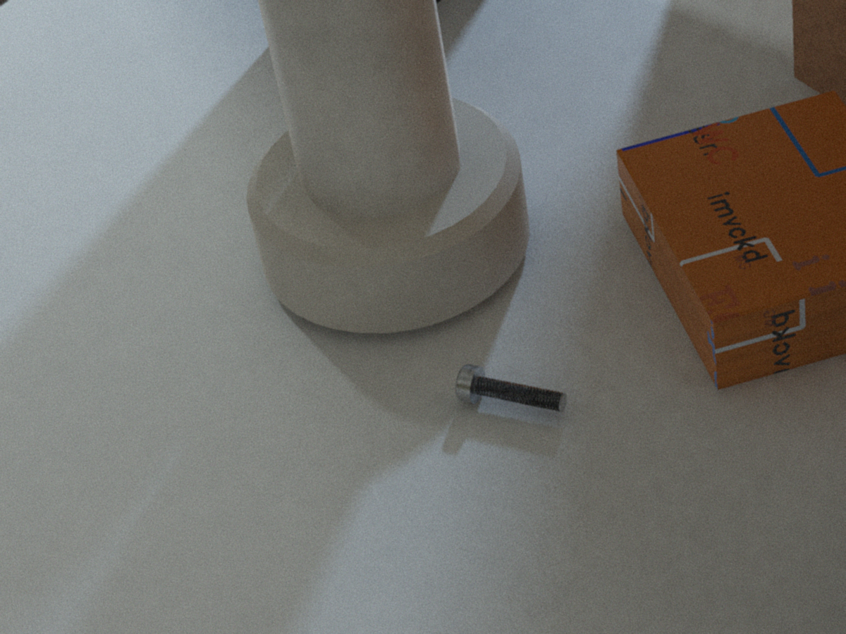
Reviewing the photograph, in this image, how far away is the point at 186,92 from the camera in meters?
0.75

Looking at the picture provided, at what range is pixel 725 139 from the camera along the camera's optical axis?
0.64 metres

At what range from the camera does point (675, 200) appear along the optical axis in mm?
623

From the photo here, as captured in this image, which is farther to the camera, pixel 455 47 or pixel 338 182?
pixel 455 47

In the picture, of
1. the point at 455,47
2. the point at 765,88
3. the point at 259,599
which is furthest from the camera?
the point at 455,47

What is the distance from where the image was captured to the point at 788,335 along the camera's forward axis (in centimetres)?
59.2

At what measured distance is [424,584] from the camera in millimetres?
561

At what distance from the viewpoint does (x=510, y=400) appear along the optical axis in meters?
0.60

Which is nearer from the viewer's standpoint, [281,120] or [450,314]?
[450,314]

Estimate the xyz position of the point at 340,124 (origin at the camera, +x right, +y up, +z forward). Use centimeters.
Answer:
(-2.4, 5.7, 60.4)

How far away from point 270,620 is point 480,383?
0.10 m

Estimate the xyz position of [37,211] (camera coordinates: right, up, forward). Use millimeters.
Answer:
(-134, 37, 713)

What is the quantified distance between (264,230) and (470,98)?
4.85 inches

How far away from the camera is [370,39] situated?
1.918ft

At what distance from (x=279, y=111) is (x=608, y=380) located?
0.623ft

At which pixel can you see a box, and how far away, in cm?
(748, 234), 60.7 cm

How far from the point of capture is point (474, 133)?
65.2 centimetres

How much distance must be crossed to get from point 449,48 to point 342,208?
14.4 centimetres
